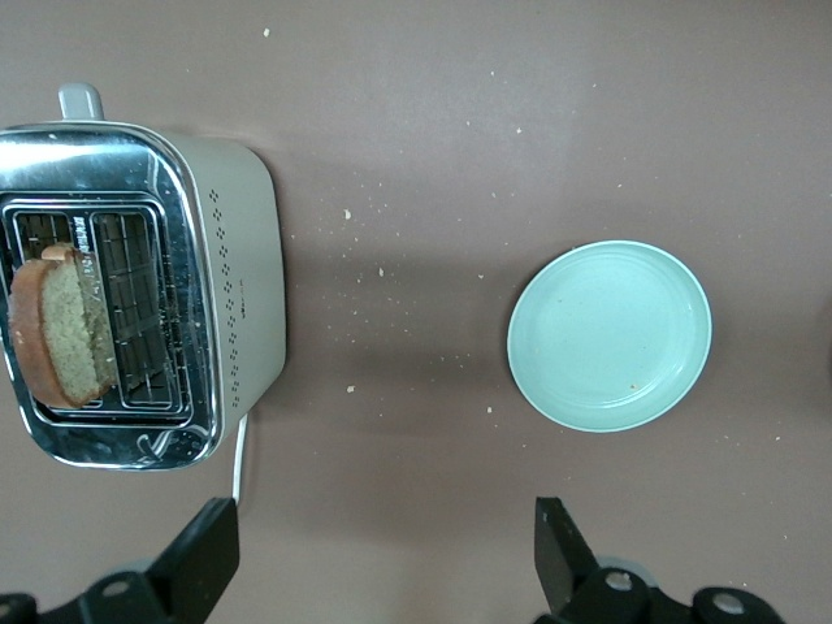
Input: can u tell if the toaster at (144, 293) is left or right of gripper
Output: I'm going with left.
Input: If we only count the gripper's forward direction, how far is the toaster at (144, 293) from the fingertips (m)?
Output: Approx. 0.216 m.
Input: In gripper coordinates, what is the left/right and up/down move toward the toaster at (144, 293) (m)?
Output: Move 0.196 m left and 0.062 m up.
